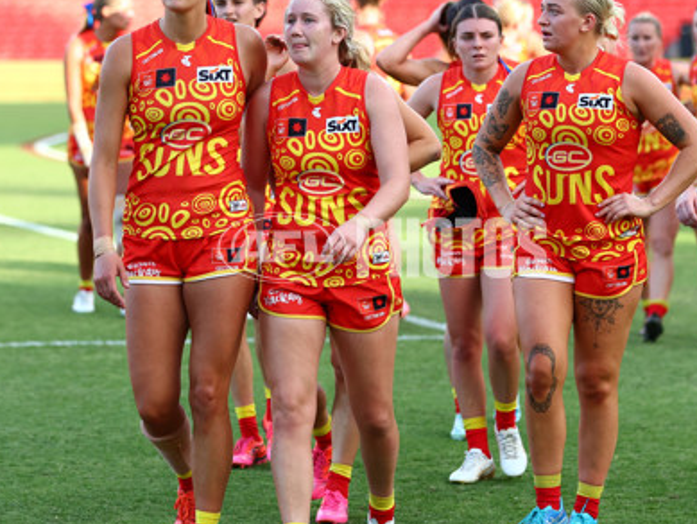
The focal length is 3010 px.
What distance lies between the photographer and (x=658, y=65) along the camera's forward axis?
62.4ft

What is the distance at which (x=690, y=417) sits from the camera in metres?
15.0

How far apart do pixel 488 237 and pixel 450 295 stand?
0.31m

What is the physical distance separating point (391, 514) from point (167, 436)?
829 mm

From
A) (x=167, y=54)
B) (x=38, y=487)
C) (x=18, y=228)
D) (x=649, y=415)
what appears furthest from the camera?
(x=18, y=228)

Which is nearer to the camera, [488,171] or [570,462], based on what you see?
[488,171]

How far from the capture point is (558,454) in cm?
1090

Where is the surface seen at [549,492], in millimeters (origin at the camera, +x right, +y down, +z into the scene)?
(726, 833, 10879)

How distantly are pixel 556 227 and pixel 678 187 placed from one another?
46 centimetres

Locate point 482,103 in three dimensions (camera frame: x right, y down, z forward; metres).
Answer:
(0.59, -0.69, 13.10)

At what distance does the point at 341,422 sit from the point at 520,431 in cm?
315

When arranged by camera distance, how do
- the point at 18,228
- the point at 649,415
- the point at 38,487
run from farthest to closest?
the point at 18,228 > the point at 649,415 > the point at 38,487

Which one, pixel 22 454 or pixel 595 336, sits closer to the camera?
pixel 595 336

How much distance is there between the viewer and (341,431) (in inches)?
468

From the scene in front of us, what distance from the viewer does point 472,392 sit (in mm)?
13052

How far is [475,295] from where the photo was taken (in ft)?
42.8

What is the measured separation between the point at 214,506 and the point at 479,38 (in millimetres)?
3433

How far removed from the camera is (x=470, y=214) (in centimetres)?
1206

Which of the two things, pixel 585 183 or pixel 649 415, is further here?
pixel 649 415

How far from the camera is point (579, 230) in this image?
10.6 m

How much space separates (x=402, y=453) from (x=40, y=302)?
28.4 ft

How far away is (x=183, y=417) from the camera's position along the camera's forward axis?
10.5 m

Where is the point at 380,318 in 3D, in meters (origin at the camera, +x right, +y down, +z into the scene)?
(0.11, 0.19, 9.98)
